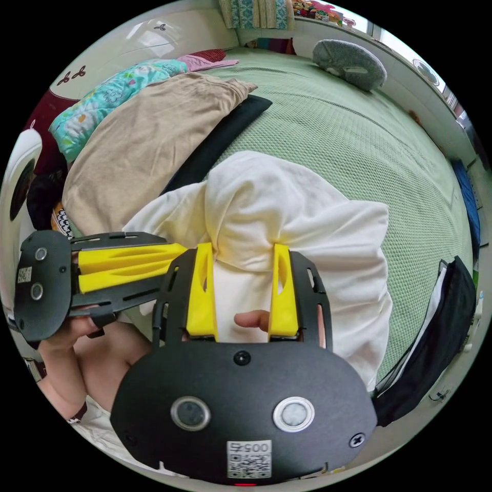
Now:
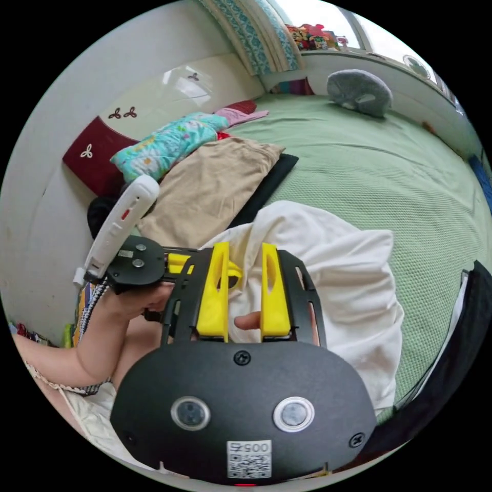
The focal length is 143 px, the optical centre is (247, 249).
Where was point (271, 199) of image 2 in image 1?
[231, 149]
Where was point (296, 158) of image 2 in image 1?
[269, 102]
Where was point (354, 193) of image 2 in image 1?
[340, 154]
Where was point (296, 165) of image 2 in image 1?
[268, 110]
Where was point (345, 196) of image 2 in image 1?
[330, 155]
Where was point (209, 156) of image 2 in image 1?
[151, 94]
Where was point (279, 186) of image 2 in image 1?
[244, 132]
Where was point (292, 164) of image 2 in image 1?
[263, 109]
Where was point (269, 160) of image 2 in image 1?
[233, 95]
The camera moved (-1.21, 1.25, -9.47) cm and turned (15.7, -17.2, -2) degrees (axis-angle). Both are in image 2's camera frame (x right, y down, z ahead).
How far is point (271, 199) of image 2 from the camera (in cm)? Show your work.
Match in image 1: (231, 149)
Lens distortion: too large to triangulate
Estimated depth ≈ 37.2 cm
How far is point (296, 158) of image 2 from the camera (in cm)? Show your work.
Match in image 1: (269, 102)
Lens distortion: too large to triangulate
Estimated depth ≈ 37.6 cm
